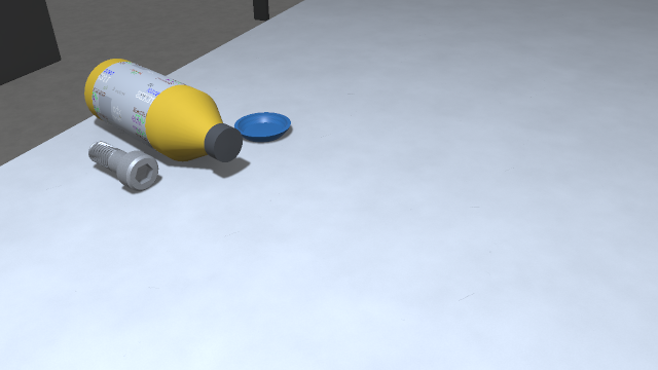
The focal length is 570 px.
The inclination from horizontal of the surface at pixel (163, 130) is 75 degrees.
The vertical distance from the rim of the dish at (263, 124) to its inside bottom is 0.007 m.
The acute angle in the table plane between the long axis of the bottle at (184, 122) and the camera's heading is 47 degrees.
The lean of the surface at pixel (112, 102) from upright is 22 degrees.
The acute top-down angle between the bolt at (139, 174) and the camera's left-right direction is 38 degrees.
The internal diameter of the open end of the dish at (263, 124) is 0.048 m.
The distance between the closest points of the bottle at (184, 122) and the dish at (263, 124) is 0.022 m.
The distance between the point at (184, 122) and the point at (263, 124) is 0.113 m.
